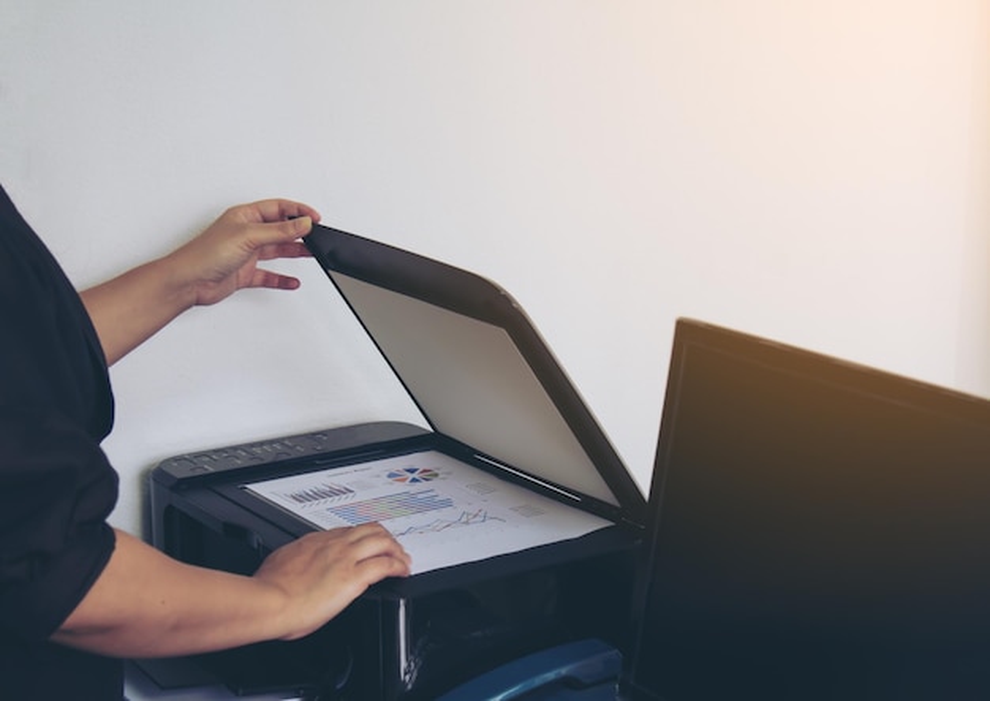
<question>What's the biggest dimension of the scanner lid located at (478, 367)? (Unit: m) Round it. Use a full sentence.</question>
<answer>The estimate for the length of the scanner lid located at (478, 367) is 0.4 metres.</answer>
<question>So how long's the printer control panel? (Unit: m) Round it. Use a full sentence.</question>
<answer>Along its longest axis, the printer control panel measures 0.3 metres.</answer>
